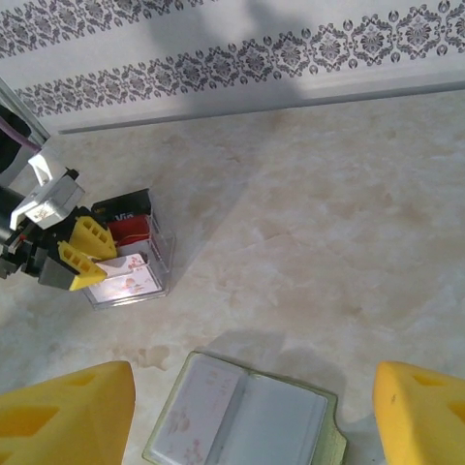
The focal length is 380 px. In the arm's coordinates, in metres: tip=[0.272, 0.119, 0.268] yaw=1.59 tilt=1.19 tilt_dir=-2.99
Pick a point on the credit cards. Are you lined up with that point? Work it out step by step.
Credit cards: pixel (134, 232)
Going straight down, the gripper lands: below the picture
Offset right in the picture ≈ -0.218 m
Offset up in the picture ≈ 0.276 m
Picture right, in the arm's axes = (cos(yaw), sin(yaw)) = (cos(1.59), sin(1.59)) = (-0.019, 1.000)
Picture up, in the arm's axes = (-sin(yaw), cos(yaw)) = (-1.000, -0.019)
Move = offset right × picture right + offset up × picture up = -0.218 × (-0.019, 1.000) + 0.276 × (-1.000, -0.019) = (-0.272, -0.223) m
Target = tip + move = (0.272, 0.119) + (-0.272, -0.223) = (0.000, -0.104) m
Length of the move = √((-0.272)² + (-0.223)²) = 0.352 m
Lined up (within 0.02 m)? 0.352 ≥ 0.02, so no
